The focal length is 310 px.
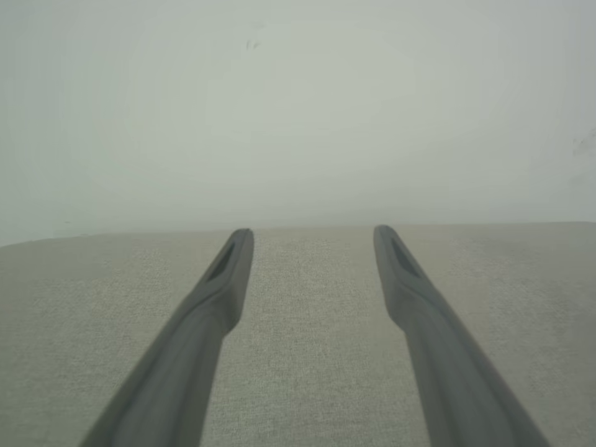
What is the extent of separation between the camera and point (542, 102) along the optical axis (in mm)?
562

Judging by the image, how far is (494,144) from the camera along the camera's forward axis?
59.9cm

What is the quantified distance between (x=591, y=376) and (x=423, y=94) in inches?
19.33

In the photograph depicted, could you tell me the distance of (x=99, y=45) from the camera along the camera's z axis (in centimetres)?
49.4

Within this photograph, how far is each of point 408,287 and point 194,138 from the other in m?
0.56

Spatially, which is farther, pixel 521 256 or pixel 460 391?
pixel 521 256

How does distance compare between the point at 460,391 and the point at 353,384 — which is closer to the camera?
the point at 460,391

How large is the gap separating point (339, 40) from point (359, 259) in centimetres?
37.6

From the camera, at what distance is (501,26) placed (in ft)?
1.63

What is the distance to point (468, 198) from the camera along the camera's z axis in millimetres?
653

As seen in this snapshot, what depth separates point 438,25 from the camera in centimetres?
49.3

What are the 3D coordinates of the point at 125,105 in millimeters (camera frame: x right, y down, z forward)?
(-293, -202, 537)

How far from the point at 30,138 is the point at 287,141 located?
449mm

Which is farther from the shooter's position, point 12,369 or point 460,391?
point 12,369

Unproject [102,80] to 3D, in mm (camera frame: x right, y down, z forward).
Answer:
(-322, -236, 518)

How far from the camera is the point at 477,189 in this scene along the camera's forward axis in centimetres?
64.4

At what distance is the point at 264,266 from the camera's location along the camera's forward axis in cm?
37.5

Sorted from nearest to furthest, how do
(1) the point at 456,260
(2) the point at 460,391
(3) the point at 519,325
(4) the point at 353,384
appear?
(2) the point at 460,391, (4) the point at 353,384, (3) the point at 519,325, (1) the point at 456,260

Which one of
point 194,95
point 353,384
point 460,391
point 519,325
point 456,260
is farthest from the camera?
point 194,95

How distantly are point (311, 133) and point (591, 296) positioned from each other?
476mm

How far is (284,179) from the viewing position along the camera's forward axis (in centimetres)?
60.9

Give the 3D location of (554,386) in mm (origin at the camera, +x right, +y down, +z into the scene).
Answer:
(207, 133, 224)

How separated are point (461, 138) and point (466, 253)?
31.3cm
